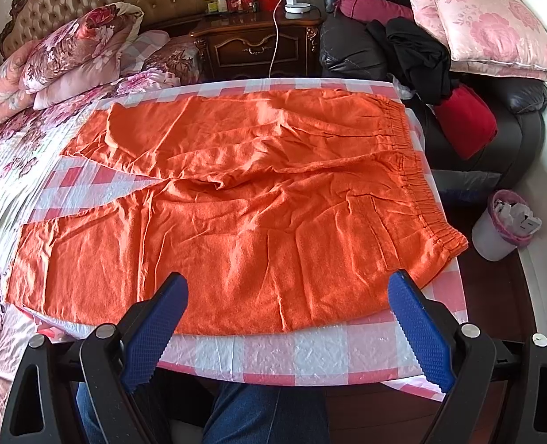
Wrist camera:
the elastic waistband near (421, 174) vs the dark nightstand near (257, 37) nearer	elastic waistband
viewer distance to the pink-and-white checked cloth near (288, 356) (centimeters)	29
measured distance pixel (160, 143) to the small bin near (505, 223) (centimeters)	110
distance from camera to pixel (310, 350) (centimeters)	29
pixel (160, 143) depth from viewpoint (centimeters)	49
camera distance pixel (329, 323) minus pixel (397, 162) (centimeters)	-9
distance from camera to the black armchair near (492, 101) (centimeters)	67
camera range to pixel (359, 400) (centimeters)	72
